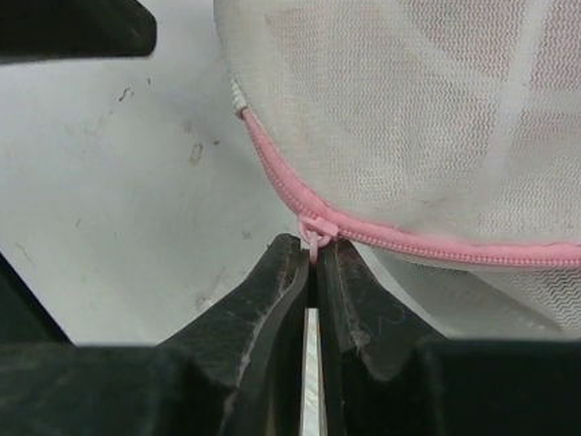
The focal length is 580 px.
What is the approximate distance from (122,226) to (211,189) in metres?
0.051

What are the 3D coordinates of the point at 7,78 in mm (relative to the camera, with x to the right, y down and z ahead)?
(-172, -86, 359)

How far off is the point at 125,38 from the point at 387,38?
77 millimetres

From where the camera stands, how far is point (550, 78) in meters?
0.128

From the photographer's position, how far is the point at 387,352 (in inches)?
2.98

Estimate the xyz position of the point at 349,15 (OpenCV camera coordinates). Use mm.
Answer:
(15, -53, 147)

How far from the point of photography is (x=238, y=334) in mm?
85

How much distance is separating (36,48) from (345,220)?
0.105 metres

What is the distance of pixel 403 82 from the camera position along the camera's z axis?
0.455 ft

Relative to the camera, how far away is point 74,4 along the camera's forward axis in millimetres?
168

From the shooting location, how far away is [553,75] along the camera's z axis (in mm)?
128

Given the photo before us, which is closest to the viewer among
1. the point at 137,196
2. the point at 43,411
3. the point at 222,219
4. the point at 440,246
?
the point at 43,411

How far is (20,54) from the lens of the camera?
6.67 inches

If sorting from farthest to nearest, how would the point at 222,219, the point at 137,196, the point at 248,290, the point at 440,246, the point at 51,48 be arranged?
1. the point at 137,196
2. the point at 222,219
3. the point at 51,48
4. the point at 440,246
5. the point at 248,290

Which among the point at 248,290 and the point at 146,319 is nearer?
the point at 248,290

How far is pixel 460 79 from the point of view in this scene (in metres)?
0.135

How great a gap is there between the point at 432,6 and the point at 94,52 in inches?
3.82

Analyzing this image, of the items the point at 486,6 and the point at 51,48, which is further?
the point at 51,48

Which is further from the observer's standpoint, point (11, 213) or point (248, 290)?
point (11, 213)

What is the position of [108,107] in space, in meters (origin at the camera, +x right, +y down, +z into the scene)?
(-0.099, -0.060, 0.320)

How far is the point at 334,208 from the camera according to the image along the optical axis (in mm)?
137

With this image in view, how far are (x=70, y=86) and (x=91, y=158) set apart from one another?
0.172 ft
